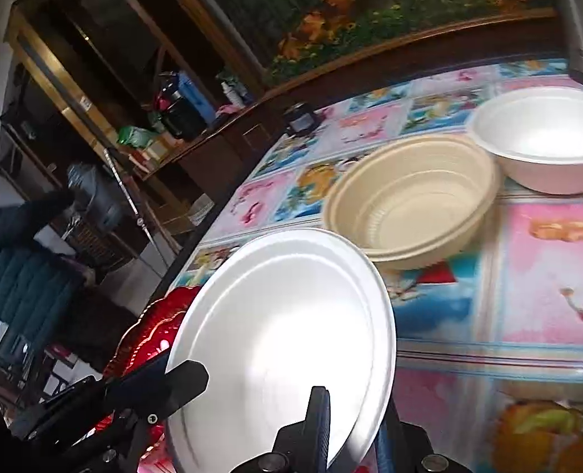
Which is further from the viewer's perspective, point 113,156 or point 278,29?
point 113,156

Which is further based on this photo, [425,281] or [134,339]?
[134,339]

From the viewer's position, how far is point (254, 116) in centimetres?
157.6

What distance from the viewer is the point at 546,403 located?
0.413 ft

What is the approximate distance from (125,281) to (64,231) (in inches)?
55.74

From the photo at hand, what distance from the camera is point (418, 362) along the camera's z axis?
19.3cm

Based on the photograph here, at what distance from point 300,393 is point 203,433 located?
6.0cm

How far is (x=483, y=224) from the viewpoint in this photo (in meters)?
0.242

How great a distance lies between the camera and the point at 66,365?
9.740 ft

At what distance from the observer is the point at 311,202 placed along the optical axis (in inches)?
16.69

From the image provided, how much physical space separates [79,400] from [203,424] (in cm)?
7.7

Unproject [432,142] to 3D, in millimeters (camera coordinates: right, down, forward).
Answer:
(122, -90, 283)

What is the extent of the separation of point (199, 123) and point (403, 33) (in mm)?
1138

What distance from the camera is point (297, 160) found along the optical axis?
0.564 metres

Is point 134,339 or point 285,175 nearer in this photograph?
point 134,339

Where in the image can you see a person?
[12,261]

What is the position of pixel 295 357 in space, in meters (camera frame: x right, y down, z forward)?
(0.001, 0.058, 0.159)

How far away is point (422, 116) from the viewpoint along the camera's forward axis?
447mm
